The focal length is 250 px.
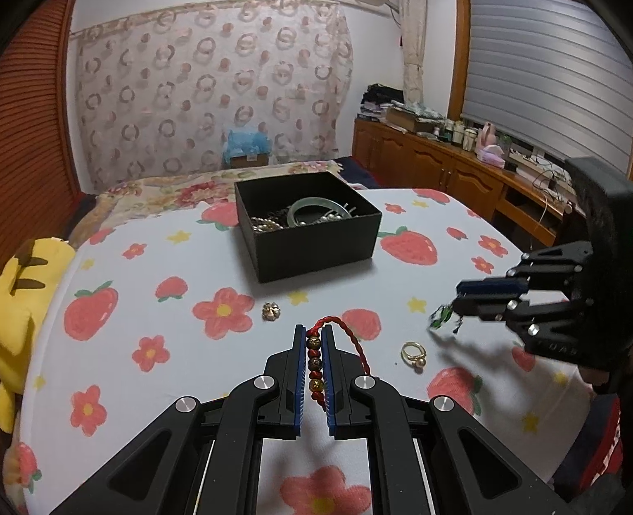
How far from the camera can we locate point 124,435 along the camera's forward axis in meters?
0.105

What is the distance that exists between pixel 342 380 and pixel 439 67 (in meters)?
2.373

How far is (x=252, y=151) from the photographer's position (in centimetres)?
184.5

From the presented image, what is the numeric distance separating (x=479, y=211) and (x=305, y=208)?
49.42 inches

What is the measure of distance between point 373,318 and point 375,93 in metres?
2.247

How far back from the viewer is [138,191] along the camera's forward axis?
102.9 cm

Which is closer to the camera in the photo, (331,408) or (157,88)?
(331,408)

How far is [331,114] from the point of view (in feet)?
6.511

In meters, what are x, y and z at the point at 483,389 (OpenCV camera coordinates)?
(0.139, 0.106, 0.154)

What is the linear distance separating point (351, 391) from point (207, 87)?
2157mm

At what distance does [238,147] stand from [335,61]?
112.2cm

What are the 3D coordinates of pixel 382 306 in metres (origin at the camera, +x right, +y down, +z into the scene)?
(0.061, 0.045, 0.226)

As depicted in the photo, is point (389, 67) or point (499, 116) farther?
point (389, 67)

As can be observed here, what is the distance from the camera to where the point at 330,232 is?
23.4cm

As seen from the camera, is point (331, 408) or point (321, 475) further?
point (321, 475)

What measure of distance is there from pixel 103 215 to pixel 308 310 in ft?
3.575

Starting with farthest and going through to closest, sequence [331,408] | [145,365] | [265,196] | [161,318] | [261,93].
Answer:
[261,93]
[265,196]
[161,318]
[145,365]
[331,408]

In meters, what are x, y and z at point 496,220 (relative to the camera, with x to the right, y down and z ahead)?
(1.010, -0.217, 1.153)

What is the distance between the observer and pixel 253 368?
168 mm

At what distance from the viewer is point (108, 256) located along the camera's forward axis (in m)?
0.254

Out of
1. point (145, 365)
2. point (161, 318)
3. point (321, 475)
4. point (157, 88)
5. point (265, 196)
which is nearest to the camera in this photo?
point (321, 475)

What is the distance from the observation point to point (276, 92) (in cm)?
174.8

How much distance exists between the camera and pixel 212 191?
3.600ft
